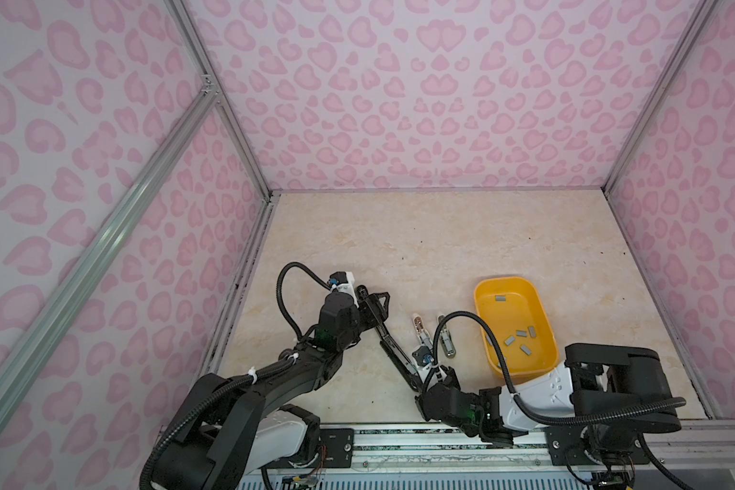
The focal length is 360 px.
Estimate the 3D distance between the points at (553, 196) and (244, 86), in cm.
100.3
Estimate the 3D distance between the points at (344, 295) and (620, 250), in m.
0.833
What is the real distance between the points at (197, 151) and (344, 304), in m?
0.583
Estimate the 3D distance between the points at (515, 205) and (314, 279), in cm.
71.7
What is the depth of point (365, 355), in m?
0.880
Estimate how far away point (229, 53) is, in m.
0.908
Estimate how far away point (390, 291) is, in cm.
99.5
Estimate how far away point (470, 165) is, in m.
1.196
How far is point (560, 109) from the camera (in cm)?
104.1
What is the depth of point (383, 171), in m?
1.211
